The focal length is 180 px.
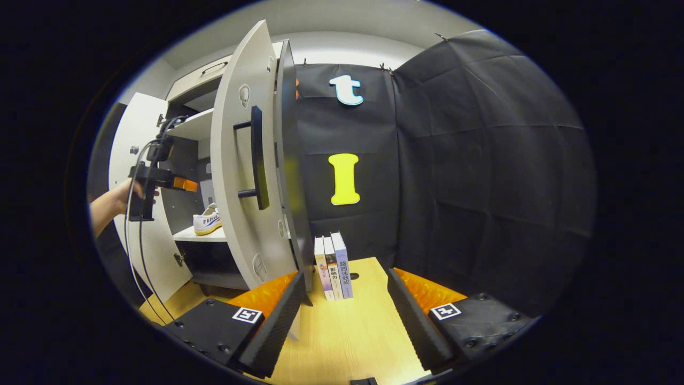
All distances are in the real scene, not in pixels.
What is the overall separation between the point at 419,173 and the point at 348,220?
0.478 metres

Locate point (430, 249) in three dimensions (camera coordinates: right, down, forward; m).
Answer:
(0.462, 0.317, 0.769)

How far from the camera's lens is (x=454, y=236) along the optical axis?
2.065ft

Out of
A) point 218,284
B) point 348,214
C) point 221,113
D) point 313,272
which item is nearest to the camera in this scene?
point 221,113

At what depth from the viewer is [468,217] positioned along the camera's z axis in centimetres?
55.7

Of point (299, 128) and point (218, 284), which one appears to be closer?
point (218, 284)

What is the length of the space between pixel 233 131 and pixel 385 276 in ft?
2.361

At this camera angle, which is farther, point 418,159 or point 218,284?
point 418,159

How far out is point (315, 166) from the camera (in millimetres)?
845

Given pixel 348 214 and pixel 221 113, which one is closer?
pixel 221 113

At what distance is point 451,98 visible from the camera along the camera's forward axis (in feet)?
1.694

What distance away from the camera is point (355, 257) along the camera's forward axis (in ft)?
3.157

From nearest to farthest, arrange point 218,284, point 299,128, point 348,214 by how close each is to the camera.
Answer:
point 218,284
point 299,128
point 348,214

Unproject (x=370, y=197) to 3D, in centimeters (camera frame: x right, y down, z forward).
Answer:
(15.7, 0.6, 95.1)

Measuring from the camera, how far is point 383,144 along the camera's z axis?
36.63 inches

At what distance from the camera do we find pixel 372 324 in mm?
361

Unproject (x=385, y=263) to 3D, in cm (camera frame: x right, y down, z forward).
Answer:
(28.4, 50.6, 102.7)

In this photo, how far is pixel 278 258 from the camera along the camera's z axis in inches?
11.69

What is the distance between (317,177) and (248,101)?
2.159ft

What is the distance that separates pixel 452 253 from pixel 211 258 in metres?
1.123

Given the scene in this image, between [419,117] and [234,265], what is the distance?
1176mm

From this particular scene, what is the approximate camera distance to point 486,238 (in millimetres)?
466

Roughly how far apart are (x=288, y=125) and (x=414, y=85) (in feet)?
2.558
